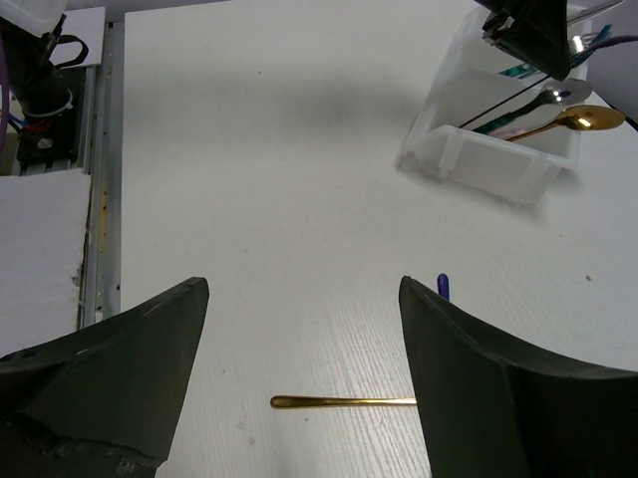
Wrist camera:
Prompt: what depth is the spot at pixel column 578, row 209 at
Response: That's 46.5 centimetres.

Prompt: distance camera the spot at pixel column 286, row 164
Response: I'd say 50.0 centimetres.

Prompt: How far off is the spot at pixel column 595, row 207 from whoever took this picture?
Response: It's 46.7 centimetres away.

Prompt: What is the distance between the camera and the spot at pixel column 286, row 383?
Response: Estimated at 34.8 centimetres.

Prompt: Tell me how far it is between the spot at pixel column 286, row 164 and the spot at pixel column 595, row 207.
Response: 38.2 centimetres

